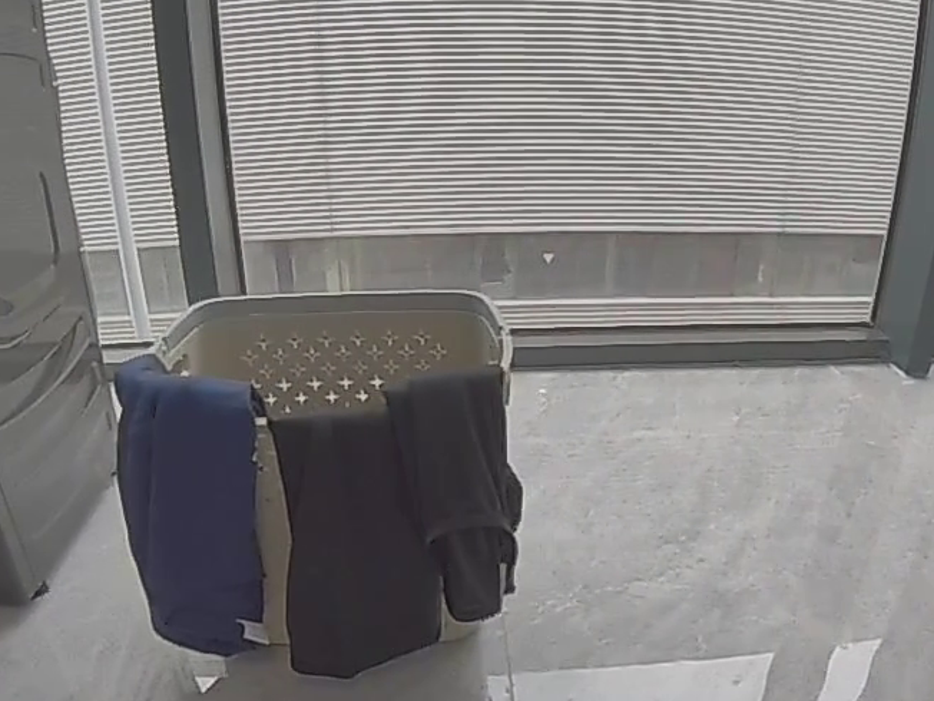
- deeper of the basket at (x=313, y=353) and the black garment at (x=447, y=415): basket
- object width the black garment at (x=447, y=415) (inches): 4.0
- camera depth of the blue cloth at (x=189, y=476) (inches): 26.4
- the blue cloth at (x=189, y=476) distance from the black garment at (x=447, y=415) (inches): 9.7
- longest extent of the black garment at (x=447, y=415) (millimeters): 232
